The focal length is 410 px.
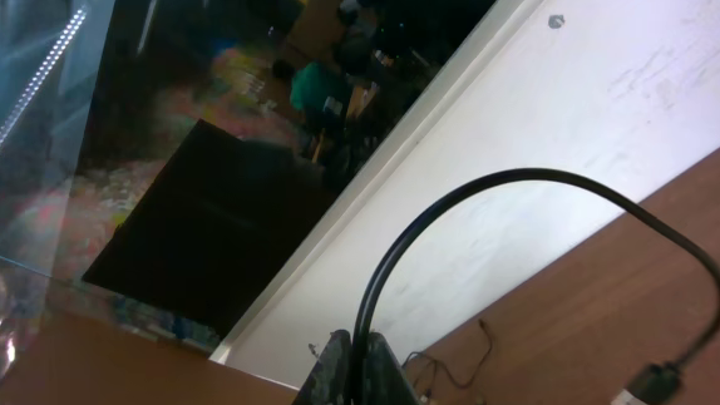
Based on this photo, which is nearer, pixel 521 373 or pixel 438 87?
pixel 438 87

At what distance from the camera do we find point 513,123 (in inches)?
23.31

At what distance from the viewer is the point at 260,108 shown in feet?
9.394

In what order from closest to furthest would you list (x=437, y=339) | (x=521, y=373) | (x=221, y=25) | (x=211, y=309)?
1. (x=521, y=373)
2. (x=437, y=339)
3. (x=211, y=309)
4. (x=221, y=25)

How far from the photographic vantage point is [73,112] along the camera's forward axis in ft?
8.143

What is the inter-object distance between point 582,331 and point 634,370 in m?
0.097

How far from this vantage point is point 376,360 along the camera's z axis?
0.075 metres

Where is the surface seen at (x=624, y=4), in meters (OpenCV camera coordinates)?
(0.320, -0.240, 0.485)

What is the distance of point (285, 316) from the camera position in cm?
92.0

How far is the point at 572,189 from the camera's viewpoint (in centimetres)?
65.8

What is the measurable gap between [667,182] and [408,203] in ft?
1.346

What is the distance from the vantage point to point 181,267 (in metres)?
1.279

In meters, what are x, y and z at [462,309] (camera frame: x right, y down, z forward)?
(0.218, 0.227, 0.866)

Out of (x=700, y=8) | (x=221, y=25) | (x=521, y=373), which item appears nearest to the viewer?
(x=700, y=8)

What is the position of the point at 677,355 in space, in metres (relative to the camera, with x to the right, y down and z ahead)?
(0.406, 0.195, 0.511)

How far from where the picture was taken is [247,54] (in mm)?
2847

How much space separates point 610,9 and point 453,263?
18.78 inches

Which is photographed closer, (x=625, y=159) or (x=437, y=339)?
(x=625, y=159)

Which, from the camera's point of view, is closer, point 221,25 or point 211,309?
point 211,309

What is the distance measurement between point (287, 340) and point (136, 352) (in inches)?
13.83

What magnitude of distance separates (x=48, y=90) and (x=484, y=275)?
2587mm

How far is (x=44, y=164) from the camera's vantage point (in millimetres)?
2531

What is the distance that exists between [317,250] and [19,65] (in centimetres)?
231.9
